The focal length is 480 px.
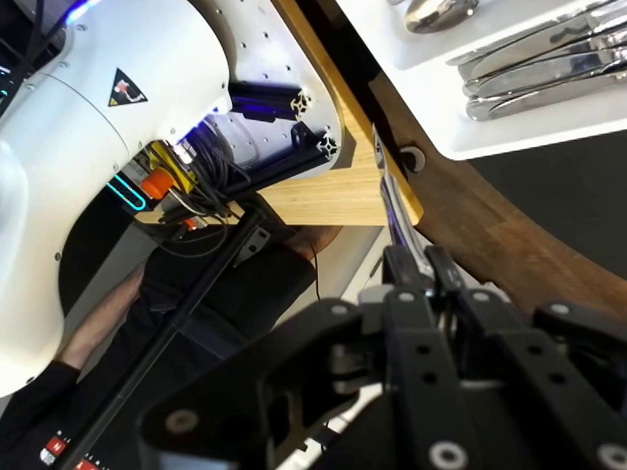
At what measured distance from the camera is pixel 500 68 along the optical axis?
380 millimetres

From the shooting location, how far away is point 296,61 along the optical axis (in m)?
0.497

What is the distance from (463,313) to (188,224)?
3.202 feet

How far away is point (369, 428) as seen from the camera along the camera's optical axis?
0.085m

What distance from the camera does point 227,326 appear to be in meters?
1.325

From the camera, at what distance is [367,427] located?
8.6cm

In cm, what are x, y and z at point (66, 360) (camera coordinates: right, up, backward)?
(-65.0, -33.3, -129.5)

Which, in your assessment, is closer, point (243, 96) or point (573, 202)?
point (573, 202)

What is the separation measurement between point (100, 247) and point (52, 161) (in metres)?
0.353

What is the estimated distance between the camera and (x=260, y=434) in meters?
0.087

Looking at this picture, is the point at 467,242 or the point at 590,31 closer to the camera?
the point at 590,31

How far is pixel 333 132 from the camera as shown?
0.554m

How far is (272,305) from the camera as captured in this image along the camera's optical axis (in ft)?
4.554

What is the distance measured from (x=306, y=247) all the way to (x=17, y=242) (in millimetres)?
1175

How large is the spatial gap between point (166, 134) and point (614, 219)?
18.06 inches

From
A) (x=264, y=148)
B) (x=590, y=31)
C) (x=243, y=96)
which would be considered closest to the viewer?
(x=590, y=31)

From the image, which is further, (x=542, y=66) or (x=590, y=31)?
(x=542, y=66)

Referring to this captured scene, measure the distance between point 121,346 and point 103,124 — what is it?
3.246ft

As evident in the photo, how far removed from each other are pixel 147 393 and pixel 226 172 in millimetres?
760

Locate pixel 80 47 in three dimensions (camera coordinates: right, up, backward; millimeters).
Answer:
(-213, 171, -449)

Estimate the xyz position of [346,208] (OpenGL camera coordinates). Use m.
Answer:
(0.048, 0.038, -0.688)

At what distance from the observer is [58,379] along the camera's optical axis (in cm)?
131.5

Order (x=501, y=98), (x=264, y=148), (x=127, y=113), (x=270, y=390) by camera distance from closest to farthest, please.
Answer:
1. (x=270, y=390)
2. (x=501, y=98)
3. (x=127, y=113)
4. (x=264, y=148)
